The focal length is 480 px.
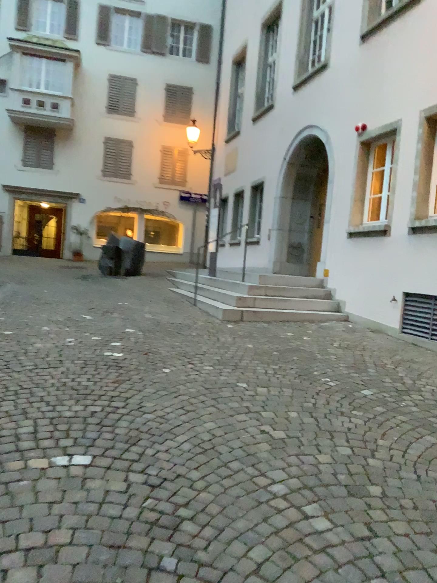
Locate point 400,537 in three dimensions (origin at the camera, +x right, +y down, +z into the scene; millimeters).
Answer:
(823, 1134, 2162)

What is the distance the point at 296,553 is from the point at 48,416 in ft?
5.94

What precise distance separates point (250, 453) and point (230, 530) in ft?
2.49

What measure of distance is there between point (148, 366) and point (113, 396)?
80cm

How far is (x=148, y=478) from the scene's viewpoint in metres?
2.48

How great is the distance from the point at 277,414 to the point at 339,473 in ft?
2.73

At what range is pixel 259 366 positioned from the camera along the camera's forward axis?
4.61 m

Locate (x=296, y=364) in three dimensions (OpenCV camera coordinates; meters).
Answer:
(0.77, 0.78, 4.76)

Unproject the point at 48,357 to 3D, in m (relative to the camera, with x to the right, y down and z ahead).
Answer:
(-1.53, 0.65, 4.33)

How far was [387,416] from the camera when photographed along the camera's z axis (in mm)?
3566

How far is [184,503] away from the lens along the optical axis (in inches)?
90.0

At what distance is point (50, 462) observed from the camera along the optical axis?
2529mm

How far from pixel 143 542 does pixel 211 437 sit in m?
1.09

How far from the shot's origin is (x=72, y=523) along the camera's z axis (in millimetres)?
2053

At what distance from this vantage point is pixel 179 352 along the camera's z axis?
192 inches

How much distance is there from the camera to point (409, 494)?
2.51m

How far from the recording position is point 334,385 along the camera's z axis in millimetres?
4211
